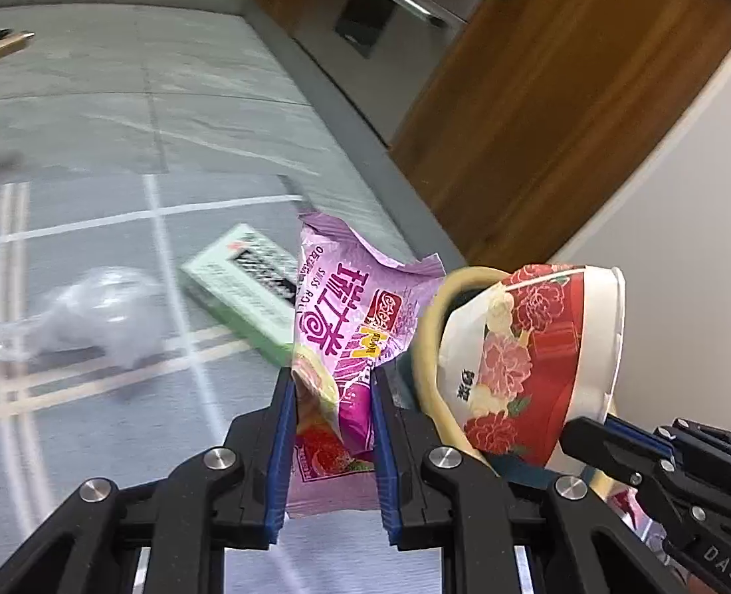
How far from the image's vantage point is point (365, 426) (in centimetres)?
11.1

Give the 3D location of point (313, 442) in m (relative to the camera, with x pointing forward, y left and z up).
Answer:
(0.118, 0.015, -0.044)

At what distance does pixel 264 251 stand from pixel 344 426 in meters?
0.210

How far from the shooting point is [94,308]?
0.178 meters

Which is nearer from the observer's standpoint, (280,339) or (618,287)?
(618,287)

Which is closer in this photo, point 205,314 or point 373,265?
point 373,265

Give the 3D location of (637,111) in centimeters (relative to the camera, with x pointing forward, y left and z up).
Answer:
(42.4, -37.8, 24.6)

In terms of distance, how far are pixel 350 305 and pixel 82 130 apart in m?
0.769

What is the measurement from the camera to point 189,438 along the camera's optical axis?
0.212m

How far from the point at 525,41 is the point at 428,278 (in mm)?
608

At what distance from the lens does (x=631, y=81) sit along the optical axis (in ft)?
1.368

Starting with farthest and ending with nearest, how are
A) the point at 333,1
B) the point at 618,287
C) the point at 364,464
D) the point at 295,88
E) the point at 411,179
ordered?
the point at 295,88 > the point at 333,1 > the point at 411,179 > the point at 618,287 > the point at 364,464

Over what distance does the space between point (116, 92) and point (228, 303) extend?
2.575ft

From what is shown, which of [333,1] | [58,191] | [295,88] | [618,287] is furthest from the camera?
[295,88]

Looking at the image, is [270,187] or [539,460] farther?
[270,187]

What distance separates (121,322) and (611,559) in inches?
8.35

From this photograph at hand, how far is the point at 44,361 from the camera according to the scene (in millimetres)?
189

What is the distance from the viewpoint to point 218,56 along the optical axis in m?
0.996

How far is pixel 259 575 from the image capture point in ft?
0.591

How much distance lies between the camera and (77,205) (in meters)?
0.256

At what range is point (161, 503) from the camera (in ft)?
0.202

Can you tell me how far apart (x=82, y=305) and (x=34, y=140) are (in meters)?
0.635

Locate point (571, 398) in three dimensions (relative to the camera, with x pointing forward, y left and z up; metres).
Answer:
(0.151, -0.086, -0.042)
